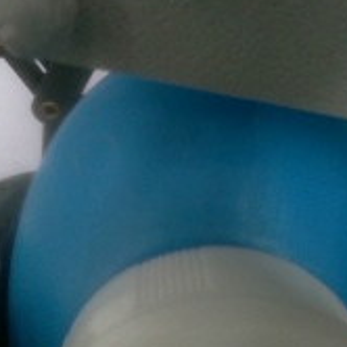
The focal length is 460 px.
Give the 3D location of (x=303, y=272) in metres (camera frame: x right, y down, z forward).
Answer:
(0.018, 0.014, 0.065)

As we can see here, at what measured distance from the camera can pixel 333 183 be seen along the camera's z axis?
73 millimetres

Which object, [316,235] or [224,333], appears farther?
[316,235]

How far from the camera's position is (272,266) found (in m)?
0.062

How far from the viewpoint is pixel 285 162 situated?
7.0cm

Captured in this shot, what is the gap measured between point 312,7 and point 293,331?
3.4 cm

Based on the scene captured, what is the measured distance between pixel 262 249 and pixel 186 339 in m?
0.023

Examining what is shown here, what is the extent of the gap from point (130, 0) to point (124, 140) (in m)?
0.026

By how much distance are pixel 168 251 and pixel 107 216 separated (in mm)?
11

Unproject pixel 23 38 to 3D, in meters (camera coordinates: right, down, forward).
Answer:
(-0.017, -0.015, 0.050)

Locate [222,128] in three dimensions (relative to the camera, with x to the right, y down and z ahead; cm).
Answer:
(0.7, -0.7, 7.0)

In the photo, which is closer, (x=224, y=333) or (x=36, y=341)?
(x=224, y=333)

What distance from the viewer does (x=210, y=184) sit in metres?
0.068

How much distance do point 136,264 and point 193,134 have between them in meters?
0.021

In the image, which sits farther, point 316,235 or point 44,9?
point 316,235

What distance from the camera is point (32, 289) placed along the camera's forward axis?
73 millimetres

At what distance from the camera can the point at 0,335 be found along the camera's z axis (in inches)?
3.01

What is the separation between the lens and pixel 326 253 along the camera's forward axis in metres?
0.071

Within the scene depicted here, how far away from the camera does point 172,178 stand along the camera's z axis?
6.8 cm

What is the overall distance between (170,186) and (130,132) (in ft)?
0.035

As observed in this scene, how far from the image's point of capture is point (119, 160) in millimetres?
70
